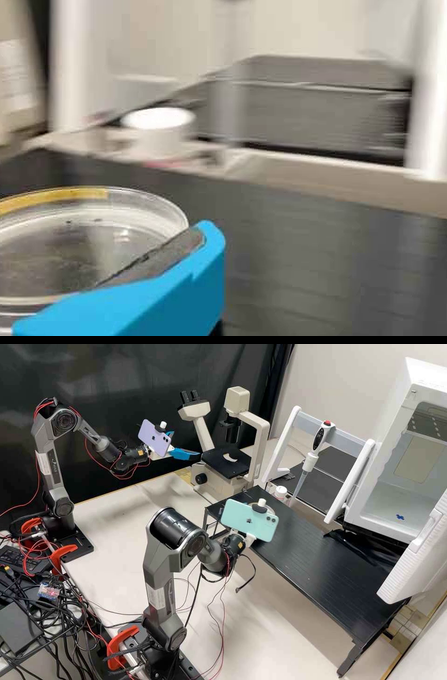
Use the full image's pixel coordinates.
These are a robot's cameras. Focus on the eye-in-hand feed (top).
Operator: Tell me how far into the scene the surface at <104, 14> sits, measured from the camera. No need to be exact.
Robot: 40 centimeters.
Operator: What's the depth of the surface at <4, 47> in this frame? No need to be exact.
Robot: 36 centimeters.
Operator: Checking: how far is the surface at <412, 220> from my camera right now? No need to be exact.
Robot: 26 centimeters.
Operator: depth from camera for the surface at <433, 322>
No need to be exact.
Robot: 18 centimeters.
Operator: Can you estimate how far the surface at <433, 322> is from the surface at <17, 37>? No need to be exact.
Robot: 34 centimeters.
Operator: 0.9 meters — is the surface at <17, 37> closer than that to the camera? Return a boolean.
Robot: True
